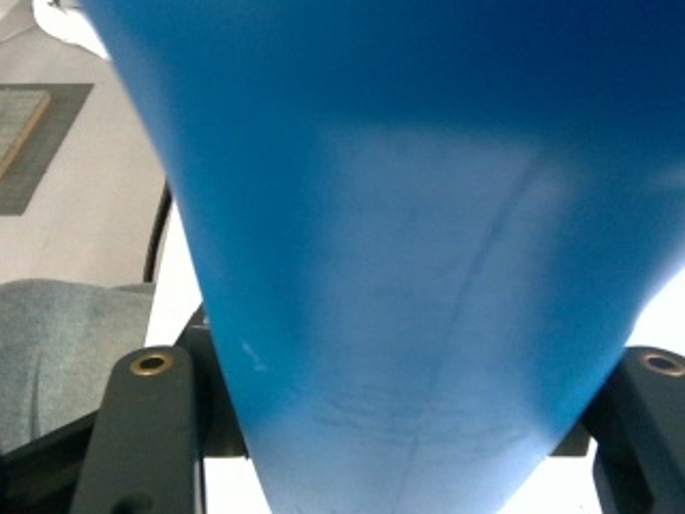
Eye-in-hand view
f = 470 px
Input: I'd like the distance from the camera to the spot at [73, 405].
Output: about 1 ft
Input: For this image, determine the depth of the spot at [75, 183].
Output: about 4 ft
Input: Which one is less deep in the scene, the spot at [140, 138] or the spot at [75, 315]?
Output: the spot at [75, 315]
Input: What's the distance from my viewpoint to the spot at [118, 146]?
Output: about 4 ft
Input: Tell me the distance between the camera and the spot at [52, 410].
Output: about 1 ft
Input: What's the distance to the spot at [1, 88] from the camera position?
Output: about 5 ft
